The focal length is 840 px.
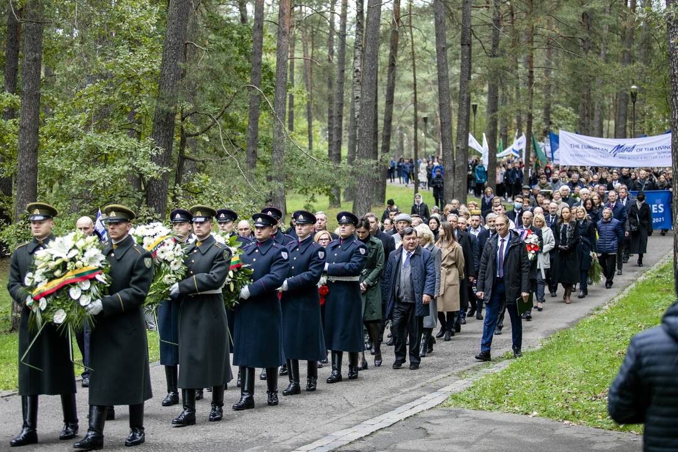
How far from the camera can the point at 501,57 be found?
2816cm

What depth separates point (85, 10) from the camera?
15.8 metres

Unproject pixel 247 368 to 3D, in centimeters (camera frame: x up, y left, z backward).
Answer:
(-165, 106, -970)

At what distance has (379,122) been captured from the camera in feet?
210

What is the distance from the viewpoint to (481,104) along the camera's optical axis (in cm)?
6250

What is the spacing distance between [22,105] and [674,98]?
38.9ft

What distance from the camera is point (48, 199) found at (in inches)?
676

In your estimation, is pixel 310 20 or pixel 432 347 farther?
pixel 310 20

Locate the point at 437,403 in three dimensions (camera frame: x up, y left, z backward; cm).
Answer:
(-201, -112, -948)

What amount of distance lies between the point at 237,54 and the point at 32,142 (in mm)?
7605

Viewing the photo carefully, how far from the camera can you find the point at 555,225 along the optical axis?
1838 cm

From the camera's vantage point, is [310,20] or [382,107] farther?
[382,107]

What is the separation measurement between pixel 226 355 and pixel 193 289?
0.88 m

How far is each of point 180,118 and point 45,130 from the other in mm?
3113

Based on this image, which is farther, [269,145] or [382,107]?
[382,107]

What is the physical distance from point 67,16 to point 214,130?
644cm

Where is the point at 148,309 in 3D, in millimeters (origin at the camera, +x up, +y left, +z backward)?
(-955, 2187, -9617)

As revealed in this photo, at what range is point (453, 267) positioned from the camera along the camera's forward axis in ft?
48.5

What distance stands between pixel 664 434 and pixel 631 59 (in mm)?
41727

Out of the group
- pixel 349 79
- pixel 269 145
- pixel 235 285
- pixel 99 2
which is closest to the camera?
pixel 235 285

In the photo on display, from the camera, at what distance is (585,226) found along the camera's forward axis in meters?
18.4

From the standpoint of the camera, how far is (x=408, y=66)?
50281 mm

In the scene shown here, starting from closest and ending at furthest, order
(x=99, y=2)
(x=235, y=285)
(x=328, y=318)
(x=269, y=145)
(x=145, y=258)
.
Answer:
(x=145, y=258) → (x=235, y=285) → (x=328, y=318) → (x=99, y=2) → (x=269, y=145)
